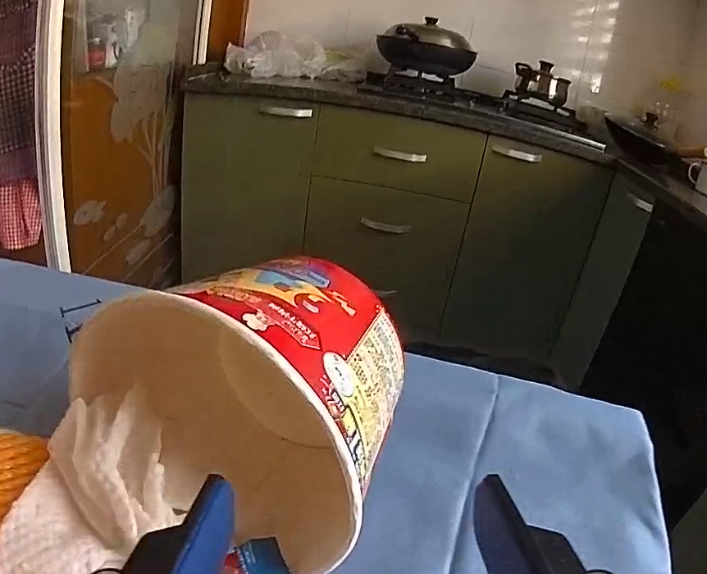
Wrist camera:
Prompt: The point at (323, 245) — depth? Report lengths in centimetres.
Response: about 150.6 cm

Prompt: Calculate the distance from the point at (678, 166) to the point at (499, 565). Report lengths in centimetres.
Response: about 160.1 cm

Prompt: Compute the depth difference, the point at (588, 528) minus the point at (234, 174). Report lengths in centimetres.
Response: about -119.3 cm

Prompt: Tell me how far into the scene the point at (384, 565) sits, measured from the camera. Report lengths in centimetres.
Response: about 21.2 cm

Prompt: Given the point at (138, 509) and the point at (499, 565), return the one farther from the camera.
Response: the point at (138, 509)

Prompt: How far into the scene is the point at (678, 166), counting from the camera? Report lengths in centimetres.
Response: about 128.6 cm

